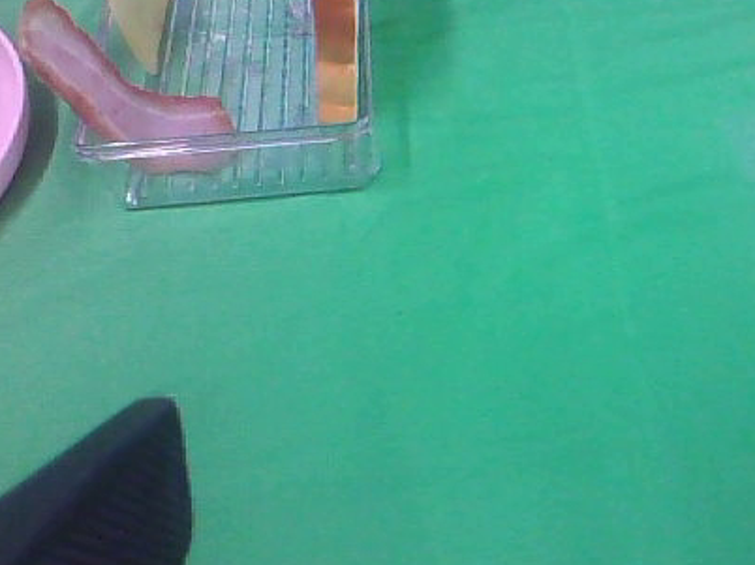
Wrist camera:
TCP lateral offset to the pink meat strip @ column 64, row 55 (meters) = 0.182 to the left
